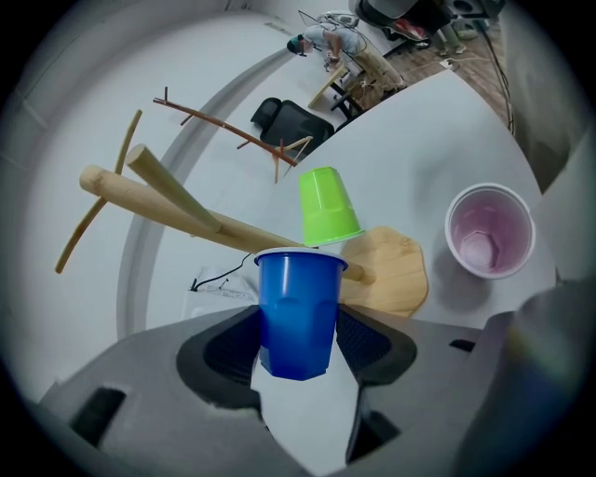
(1) Which sits in front relative to the camera, the spot at (345,339) or the spot at (223,172)?
Solution: the spot at (345,339)
(2) Which sits in front relative to the camera, the blue cup near (299,306) or the spot at (366,276)?
Solution: the blue cup near (299,306)
(3) Which sits in front relative to the camera, the spot at (282,362) or the spot at (231,285)?
Solution: the spot at (282,362)
(4) Which sits in front relative to the camera, the spot at (264,308) or the spot at (381,198)?
Solution: the spot at (264,308)
